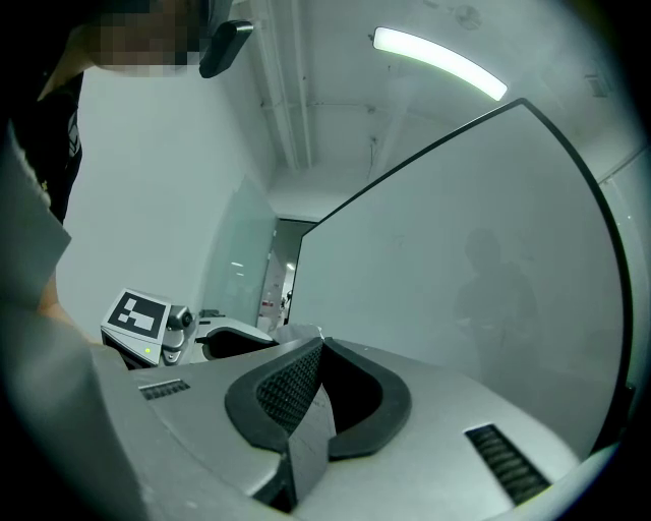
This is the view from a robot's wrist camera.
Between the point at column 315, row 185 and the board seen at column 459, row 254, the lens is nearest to the board seen at column 459, row 254.
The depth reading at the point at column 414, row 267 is 31cm.
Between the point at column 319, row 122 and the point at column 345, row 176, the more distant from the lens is the point at column 345, row 176.
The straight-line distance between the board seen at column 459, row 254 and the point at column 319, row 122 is 255cm.
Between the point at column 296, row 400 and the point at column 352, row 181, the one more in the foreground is the point at column 296, row 400.
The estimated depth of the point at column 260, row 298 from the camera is 185cm.
